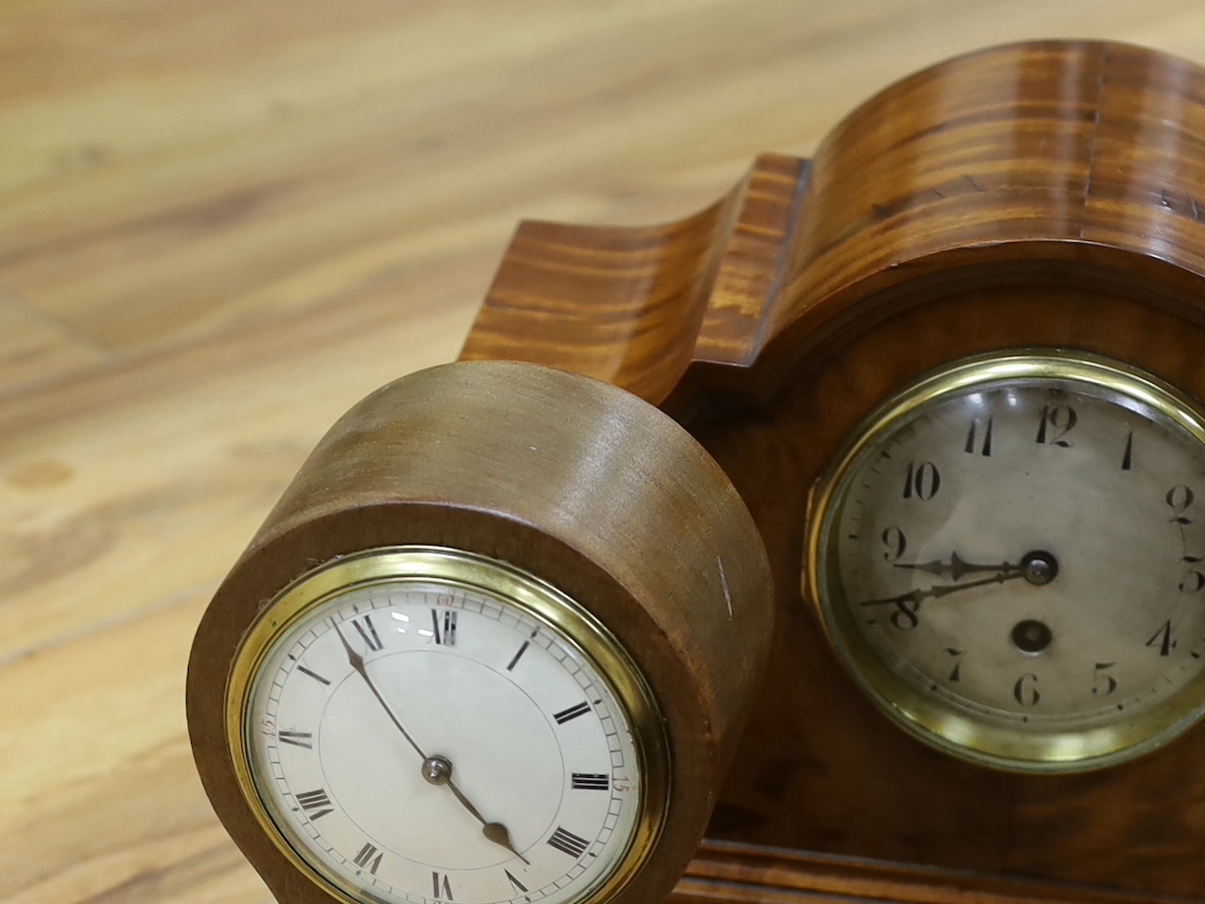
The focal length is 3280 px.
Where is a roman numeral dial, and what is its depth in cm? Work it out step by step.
Location: (448, 745)
Endpoints: (260, 656), (647, 840)
Size in pixels = √((647 - 260)² + (840 - 656)²) = 429 px
Physical size ≈ 11.1 cm
Depth = focal length · physical size / size in pixels = 3280 · 11.1 / 429 = 84.9 cm
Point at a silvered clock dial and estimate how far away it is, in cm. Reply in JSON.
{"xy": [1044, 560], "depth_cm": 95.6}
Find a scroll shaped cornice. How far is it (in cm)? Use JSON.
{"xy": [1141, 231], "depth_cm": 90.5}
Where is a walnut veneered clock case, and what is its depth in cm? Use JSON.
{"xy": [1113, 548], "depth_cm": 95.2}
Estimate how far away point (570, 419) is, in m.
0.854
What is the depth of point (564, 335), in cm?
101.2
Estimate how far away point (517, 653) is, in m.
0.834
